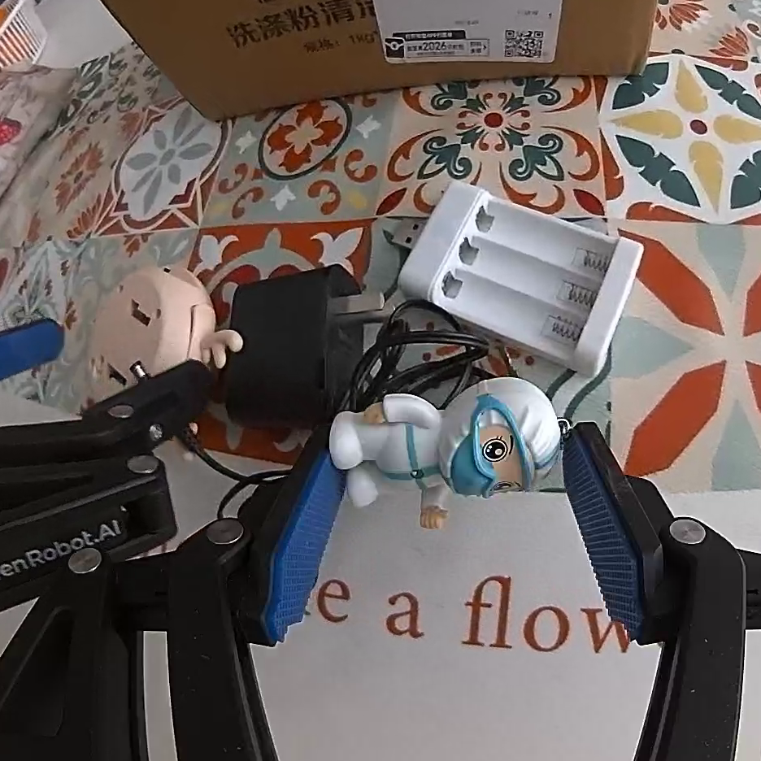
Applying a synthetic depth-of-field filter focused right near the lens, which would lose less detail, the white battery charger or the figurine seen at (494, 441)?
the figurine
Suppose you tipped the photo onto its side so its top edge faced right. Which of the figurine or the white battery charger would sit nearer the right edge?
the white battery charger
Suppose one were moved onto the camera's line of sight to the other, both keeping their distances. Which of the figurine or the white battery charger would do the blocking?
the figurine
Sweeping a ruler's edge bottom-to-top across the picture, which object does it meet first, the white battery charger or the figurine?
the figurine
